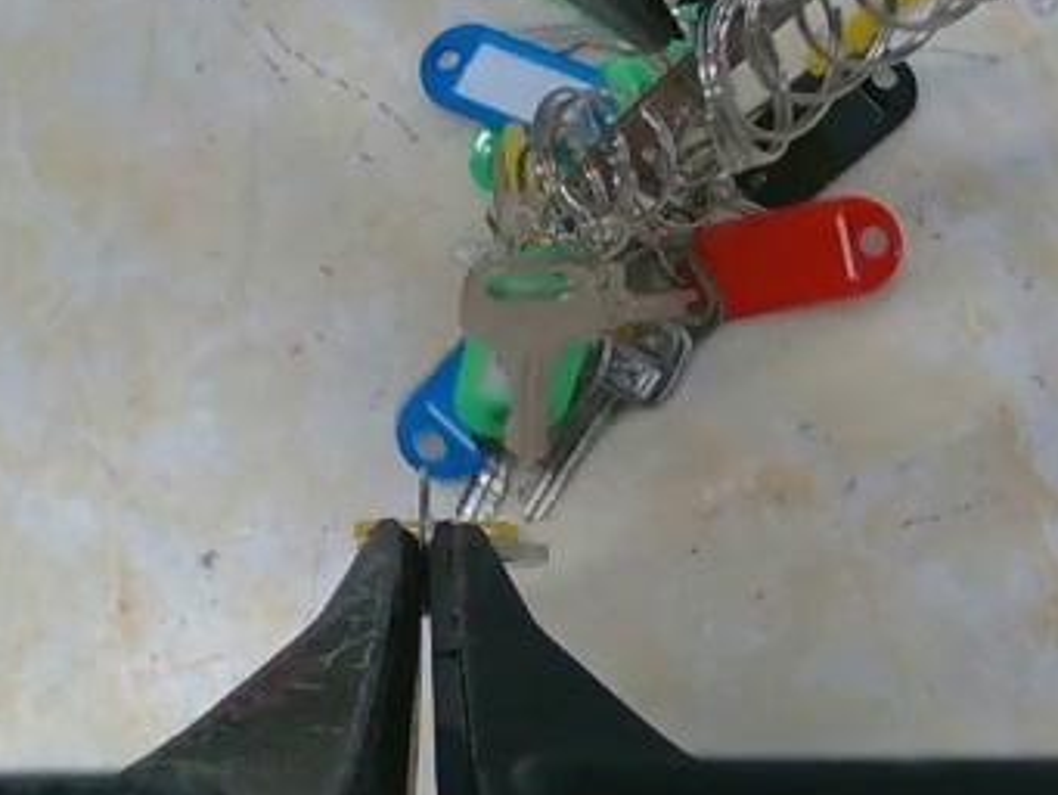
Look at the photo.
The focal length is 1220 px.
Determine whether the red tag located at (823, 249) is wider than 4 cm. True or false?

false

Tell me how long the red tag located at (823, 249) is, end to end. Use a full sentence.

Based on the photo, the length of the red tag located at (823, 249) is estimated at 4.2 cm.

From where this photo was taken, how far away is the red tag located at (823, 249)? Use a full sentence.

Measured from the camera, the red tag located at (823, 249) is 25.9 cm away.

